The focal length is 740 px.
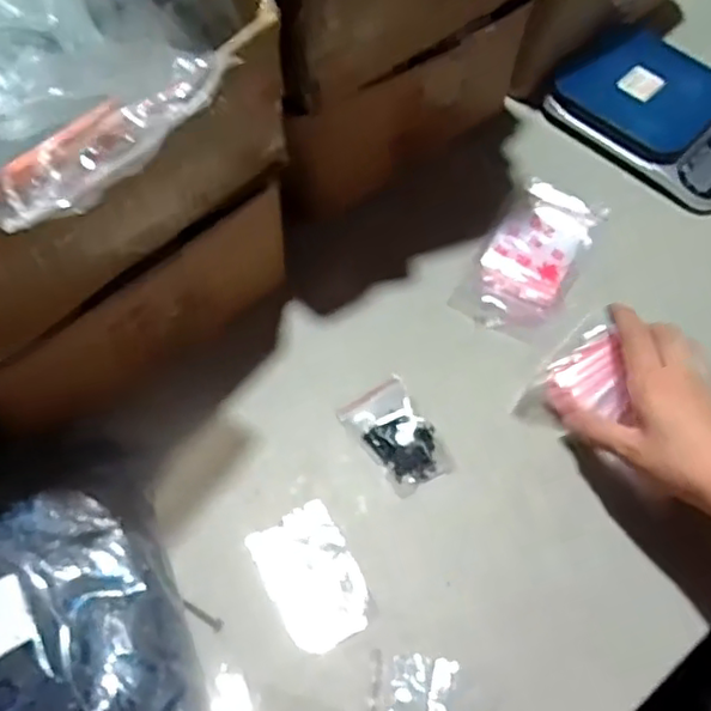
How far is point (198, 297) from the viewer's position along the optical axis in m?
0.536

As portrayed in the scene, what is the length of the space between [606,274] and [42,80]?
18.54 inches

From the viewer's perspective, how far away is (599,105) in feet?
2.349

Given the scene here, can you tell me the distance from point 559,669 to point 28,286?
402 millimetres

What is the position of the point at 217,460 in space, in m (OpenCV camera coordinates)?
(-0.102, 0.077, 0.543)

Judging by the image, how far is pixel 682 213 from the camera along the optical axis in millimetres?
678

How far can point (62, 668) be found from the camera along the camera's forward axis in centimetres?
41.1

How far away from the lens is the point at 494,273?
0.619 meters

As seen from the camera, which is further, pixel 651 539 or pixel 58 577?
pixel 651 539

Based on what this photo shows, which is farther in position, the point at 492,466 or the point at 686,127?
the point at 686,127

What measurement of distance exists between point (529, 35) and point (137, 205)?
434 mm

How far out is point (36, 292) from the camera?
0.407 m

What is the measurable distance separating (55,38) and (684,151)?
0.540m

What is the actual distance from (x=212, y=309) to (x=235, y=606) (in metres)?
0.213

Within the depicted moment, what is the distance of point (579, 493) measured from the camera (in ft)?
1.770

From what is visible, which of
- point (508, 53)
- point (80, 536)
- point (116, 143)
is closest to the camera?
point (116, 143)

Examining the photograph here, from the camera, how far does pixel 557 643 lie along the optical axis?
1.602 ft

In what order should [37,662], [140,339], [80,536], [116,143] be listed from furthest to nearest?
[140,339]
[80,536]
[37,662]
[116,143]

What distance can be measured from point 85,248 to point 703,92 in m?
0.608

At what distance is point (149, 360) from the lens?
528 millimetres

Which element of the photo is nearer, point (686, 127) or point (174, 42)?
point (174, 42)

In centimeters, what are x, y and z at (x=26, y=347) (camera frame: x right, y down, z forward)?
(-19.8, -0.5, 44.4)

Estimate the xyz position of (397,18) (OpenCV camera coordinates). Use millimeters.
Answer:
(31, -245, 534)
